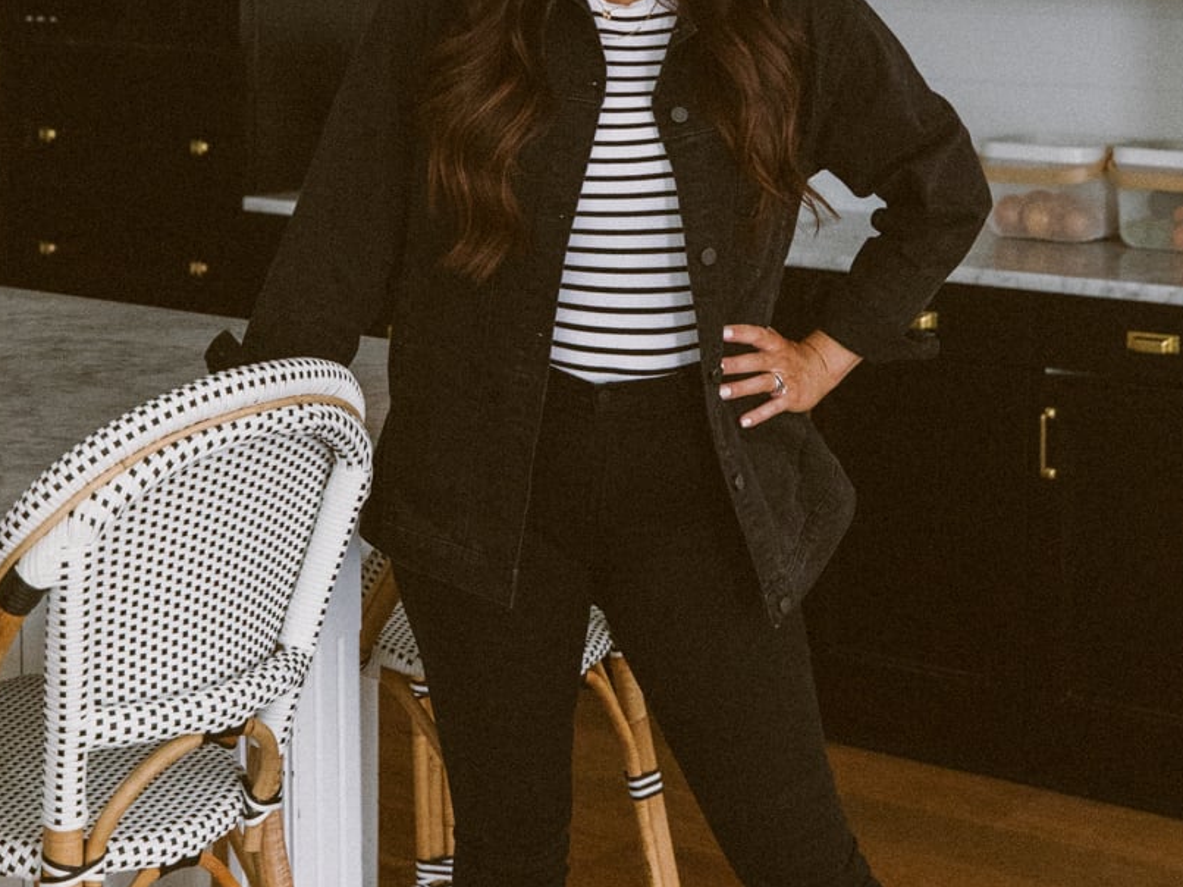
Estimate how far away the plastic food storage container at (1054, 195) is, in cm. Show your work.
Edges: (989, 189), (1111, 189)
Physical span ≈ 20.2 cm
Span in the image = 1111 − 989 = 122 px
Focal length ≈ 2510 px
Depth = focal length × physical span / span in the image = 2510 × 20.2 / 122 = 415.6 cm
